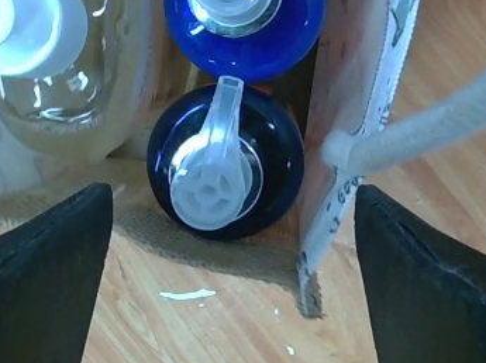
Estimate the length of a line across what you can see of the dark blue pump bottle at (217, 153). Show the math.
Physical size ≈ 5.3 cm
Edge pixels: (170, 106), (280, 216)
Size in pixels = sqrt((280 - 170)^2 + (216 - 106)^2) = 156 px
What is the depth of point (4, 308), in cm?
8.6
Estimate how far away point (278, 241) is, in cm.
18.7
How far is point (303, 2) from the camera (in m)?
0.177
